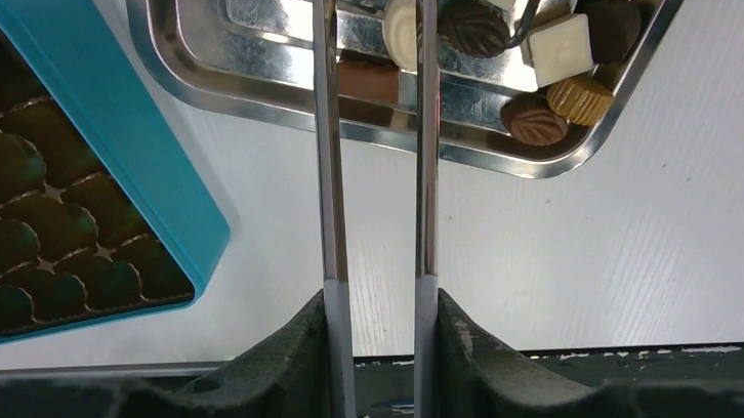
How far forward, along the gripper's axis, is the tray at 222,44 from the tips of the jaws? Report lengths in centimetres. Just the number.
14.9
What is the remaining forward travel for the fingers to reach the chocolate at 533,124? Report lengths in centimetres. Just the number.
11.9
Does the tray at 222,44 appear on the left or right relative to the tool tip?
left
left or right of the jaws: the chocolate at 533,124
right
